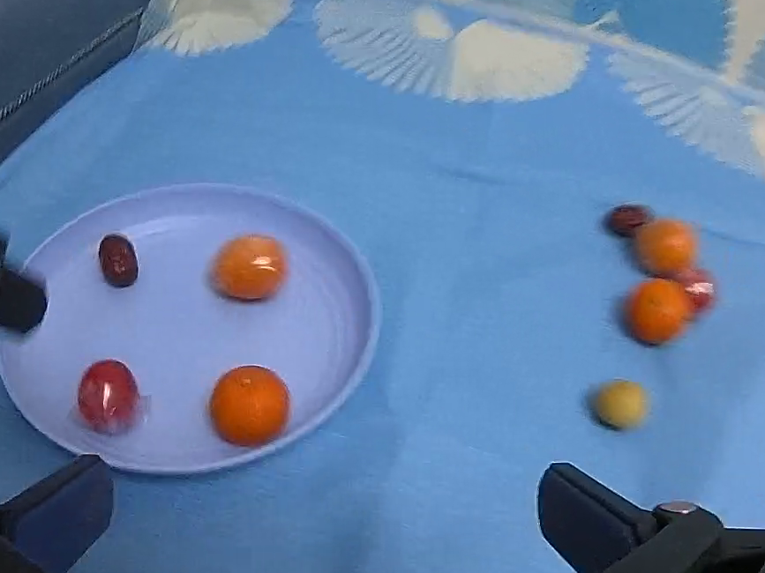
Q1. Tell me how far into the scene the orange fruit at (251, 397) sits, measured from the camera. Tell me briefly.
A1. The range from the camera to the orange fruit at (251, 397) is 28.9 centimetres.

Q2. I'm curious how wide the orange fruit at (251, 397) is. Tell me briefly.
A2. The orange fruit at (251, 397) measures 3.6 centimetres across.

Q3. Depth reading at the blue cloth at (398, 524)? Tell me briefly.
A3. The z-distance from the camera to the blue cloth at (398, 524) is 27.2 centimetres.

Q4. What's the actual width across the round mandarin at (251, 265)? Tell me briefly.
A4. The round mandarin at (251, 265) has a width of 4.0 centimetres.

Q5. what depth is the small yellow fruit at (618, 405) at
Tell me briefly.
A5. The camera sees the small yellow fruit at (618, 405) at a depth of 30.4 centimetres.

